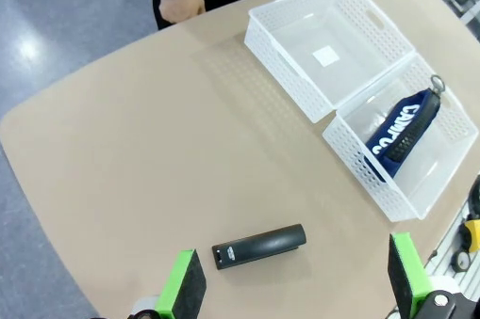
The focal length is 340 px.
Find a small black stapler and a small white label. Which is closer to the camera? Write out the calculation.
Small black stapler: pixel (258, 246), depth: about 41.6 cm
Small white label: pixel (325, 57), depth: about 63.8 cm
Depths: 41.6 < 63.8
Closer to the camera: small black stapler
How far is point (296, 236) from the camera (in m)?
0.430
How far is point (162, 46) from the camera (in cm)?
53.4
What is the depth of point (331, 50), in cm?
65.1
